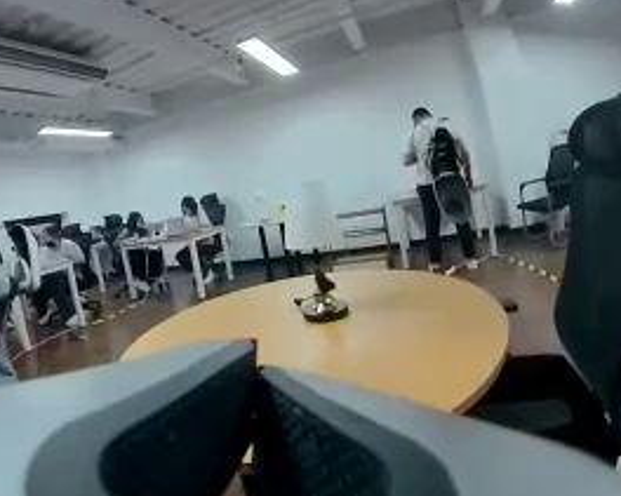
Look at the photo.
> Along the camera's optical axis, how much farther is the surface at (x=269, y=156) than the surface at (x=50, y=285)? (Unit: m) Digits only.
1.37
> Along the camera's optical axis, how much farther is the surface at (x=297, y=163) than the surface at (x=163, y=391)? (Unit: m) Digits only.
4.17
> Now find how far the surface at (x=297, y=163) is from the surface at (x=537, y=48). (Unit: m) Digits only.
3.18
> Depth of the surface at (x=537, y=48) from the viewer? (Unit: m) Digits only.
3.45
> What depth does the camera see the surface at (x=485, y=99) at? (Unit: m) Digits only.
3.68
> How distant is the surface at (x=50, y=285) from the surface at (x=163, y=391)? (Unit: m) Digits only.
3.70
